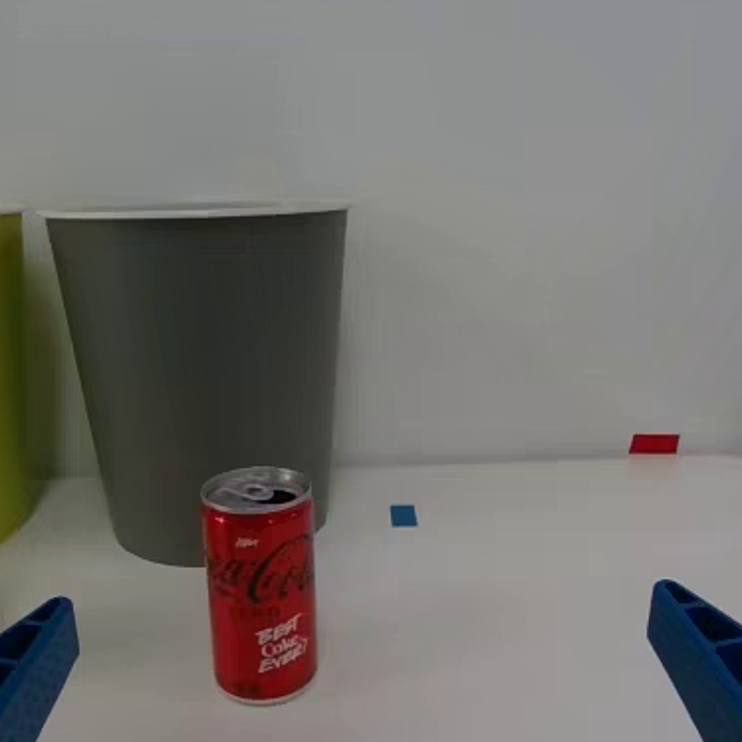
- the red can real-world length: 11.3 centimetres
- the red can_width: 5.0 centimetres
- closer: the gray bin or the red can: the red can
